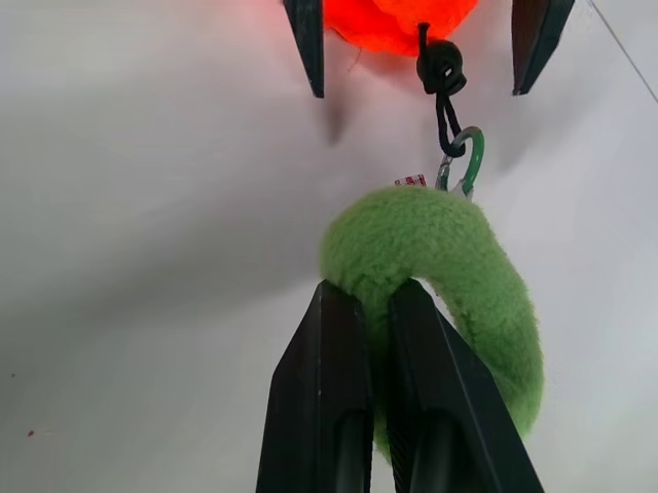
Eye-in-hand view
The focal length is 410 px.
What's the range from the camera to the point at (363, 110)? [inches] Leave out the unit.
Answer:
7.0
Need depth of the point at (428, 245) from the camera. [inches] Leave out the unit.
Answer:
3.2
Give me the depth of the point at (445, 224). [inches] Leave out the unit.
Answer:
3.3
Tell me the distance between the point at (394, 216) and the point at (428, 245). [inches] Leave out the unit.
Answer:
0.4
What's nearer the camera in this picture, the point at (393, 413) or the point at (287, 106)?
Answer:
point at (393, 413)
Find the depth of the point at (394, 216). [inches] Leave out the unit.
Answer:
3.2
